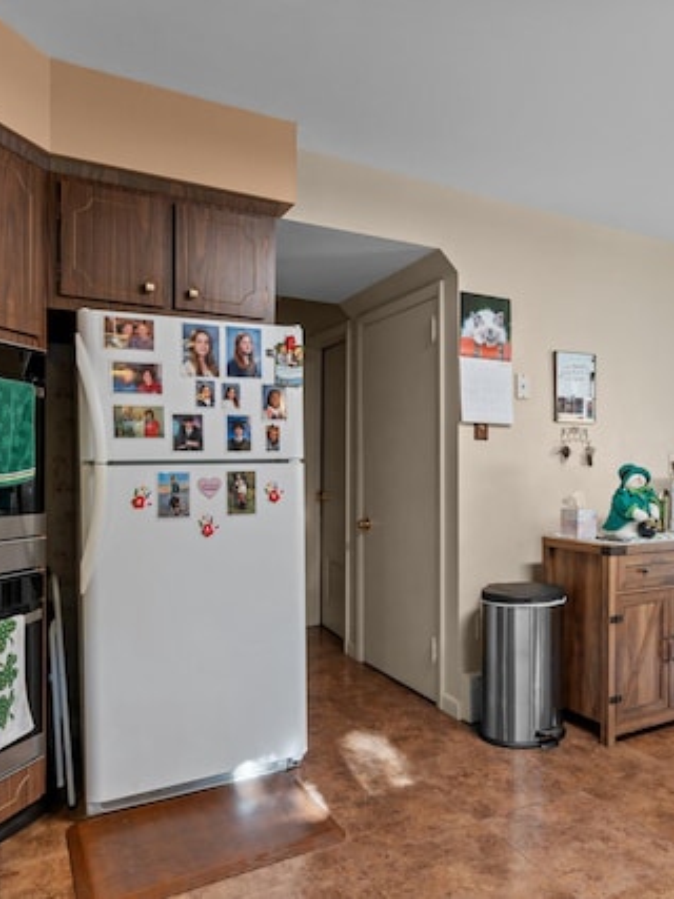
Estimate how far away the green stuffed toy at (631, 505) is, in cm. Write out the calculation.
Edges: (630, 463), (630, 539)
Actual size ≈ 34.3 cm
Size in the image = 539 - 463 = 76 px
Focal length ≈ 670 px
Distance = focal length × actual size / size in the image = 670 × 34.3 / 76 = 302.4 cm
